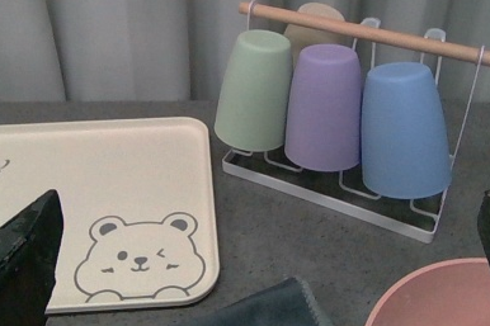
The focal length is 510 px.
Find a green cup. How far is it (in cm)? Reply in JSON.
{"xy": [253, 99], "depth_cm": 48.1}
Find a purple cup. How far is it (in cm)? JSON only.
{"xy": [326, 80], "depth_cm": 44.4}
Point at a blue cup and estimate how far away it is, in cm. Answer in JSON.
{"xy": [405, 147], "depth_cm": 42.1}
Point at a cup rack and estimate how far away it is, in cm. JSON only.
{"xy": [340, 192], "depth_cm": 52.0}
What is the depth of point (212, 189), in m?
0.53
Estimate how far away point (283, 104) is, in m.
0.48
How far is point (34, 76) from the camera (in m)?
0.68
